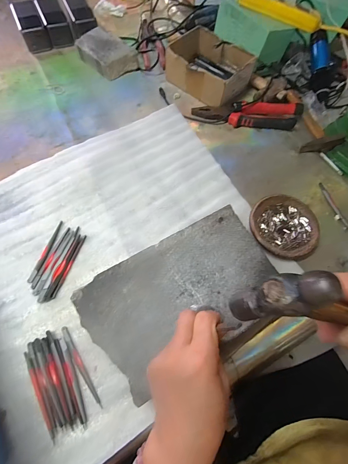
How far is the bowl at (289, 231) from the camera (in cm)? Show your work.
Edges: (249, 227), (319, 227)
True size across the line of sight ≈ 11.6 cm
Size in the image = 319 - 249 = 70 px
Focal length ≈ 260 px
Distance = focal length * true size / size in the image = 260 * 11.6 / 70 = 43.1 cm
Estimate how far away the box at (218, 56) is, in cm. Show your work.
Edges: (168, 46), (245, 89)
True size across the line of sight ≈ 19.4 cm
Size in the image = sqrt((245 - 168)^2 + (89 - 46)^2) = 88 px
Distance = focal length * true size / size in the image = 260 * 19.4 / 88 = 57.3 cm
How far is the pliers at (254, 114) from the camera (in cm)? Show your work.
Edges: (191, 110), (301, 116)
True size across the line of sight ≈ 22.8 cm
Size in the image = sqrt((301 - 191)^2 + (116 - 110)^2) = 110 px
Distance = focal length * true size / size in the image = 260 * 22.8 / 110 = 53.9 cm
